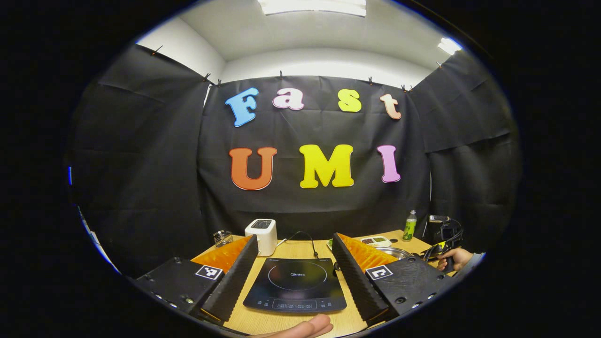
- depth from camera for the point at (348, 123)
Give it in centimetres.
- 93.4 cm.
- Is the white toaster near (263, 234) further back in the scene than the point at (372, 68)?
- No.
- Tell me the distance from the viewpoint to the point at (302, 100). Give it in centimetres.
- 96.4 cm.
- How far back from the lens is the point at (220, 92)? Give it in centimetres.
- 98.9 cm.
